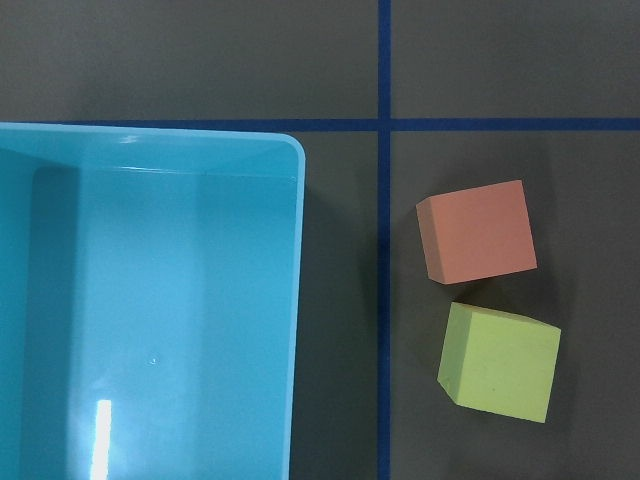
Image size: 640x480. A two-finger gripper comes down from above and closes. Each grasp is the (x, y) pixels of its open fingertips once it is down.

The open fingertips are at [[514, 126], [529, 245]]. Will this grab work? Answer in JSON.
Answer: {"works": false, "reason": "finger_hits_object"}

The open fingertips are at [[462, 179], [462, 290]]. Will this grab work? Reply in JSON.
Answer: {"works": true}

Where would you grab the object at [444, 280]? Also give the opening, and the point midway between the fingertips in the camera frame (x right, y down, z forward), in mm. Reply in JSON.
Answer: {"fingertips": [[461, 174], [475, 293]], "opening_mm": 89, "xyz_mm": [110, -6, 345]}

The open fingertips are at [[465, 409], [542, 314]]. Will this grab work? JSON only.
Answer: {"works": true}

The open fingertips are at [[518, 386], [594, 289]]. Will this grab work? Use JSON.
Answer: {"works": false, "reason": "finger_hits_object"}

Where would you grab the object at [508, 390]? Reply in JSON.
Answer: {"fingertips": [[477, 411], [506, 300]]}

